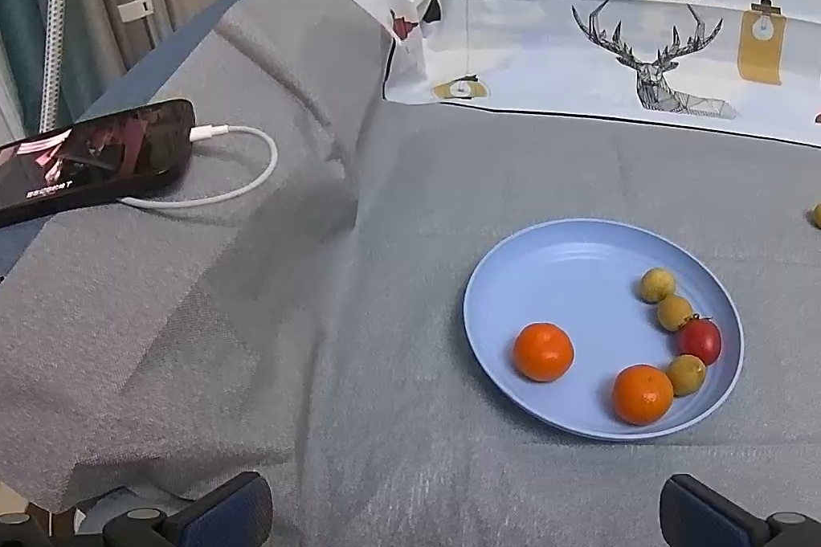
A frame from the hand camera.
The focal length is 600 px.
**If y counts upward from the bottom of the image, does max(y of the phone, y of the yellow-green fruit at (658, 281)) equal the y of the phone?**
yes

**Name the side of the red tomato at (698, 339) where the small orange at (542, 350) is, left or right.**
left

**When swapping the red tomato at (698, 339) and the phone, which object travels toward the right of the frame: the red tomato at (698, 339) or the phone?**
the phone

